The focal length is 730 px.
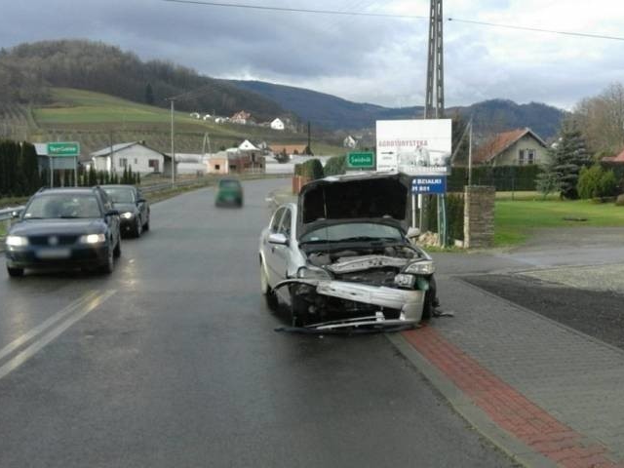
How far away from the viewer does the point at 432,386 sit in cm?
634

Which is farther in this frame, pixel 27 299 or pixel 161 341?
pixel 27 299

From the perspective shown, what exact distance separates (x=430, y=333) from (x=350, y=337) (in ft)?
3.04

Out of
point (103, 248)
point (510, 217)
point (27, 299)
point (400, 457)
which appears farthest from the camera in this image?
point (510, 217)

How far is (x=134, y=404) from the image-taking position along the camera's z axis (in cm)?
591

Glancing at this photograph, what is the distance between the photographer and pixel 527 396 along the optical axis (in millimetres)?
5847

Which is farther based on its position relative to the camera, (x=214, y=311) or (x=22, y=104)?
(x=22, y=104)

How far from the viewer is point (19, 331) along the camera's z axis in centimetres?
877

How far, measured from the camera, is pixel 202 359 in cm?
742

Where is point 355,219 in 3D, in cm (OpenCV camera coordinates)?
(60, -19, 998)

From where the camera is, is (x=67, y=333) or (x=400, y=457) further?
(x=67, y=333)

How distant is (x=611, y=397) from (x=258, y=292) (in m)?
6.97

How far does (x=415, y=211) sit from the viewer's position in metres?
22.0

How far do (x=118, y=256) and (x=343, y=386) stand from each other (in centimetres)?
1160

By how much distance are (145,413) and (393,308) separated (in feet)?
11.5

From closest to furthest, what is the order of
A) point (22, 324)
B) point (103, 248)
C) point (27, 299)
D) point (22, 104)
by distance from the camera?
1. point (22, 324)
2. point (27, 299)
3. point (103, 248)
4. point (22, 104)

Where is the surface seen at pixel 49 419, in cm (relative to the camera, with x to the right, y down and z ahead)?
(-196, 139, 553)

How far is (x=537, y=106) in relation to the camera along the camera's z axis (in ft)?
255

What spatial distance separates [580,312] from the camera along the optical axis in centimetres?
956

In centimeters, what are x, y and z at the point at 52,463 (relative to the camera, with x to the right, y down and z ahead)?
(-163, 144, 465)

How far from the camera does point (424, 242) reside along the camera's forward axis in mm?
20399

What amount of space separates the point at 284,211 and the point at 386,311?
3.02 m

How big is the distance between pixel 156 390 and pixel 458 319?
432 centimetres
